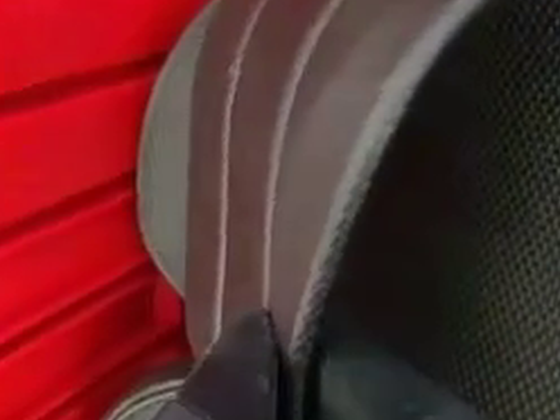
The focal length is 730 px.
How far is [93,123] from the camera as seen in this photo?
7.17 inches

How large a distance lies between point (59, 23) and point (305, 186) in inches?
3.63

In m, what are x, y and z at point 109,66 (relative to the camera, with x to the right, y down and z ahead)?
(-0.043, -0.036, 0.181)

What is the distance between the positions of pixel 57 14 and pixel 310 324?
107mm

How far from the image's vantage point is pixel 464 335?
0.16 metres

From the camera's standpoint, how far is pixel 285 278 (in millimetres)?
100

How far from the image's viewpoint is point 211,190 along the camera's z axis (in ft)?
0.47

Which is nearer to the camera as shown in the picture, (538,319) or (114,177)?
(538,319)

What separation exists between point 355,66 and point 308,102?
0.038ft

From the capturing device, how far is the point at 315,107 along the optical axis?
105 mm

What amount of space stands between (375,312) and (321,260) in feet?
0.24

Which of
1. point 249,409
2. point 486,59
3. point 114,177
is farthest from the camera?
point 114,177

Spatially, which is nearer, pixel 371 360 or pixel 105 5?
pixel 371 360

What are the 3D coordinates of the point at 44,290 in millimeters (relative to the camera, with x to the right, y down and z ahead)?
(-61, 20, 183)

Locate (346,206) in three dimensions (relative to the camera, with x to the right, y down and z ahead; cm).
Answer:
(0.8, 0.0, 9.0)

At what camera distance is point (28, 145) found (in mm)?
166

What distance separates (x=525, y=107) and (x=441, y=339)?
0.05m

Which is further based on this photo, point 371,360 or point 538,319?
point 538,319

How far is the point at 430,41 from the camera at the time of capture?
0.09 meters

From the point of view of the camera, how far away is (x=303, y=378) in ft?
0.29

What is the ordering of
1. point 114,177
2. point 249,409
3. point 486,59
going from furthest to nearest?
point 114,177, point 486,59, point 249,409

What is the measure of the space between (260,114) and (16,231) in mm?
78

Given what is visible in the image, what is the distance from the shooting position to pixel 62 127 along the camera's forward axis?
0.17 metres
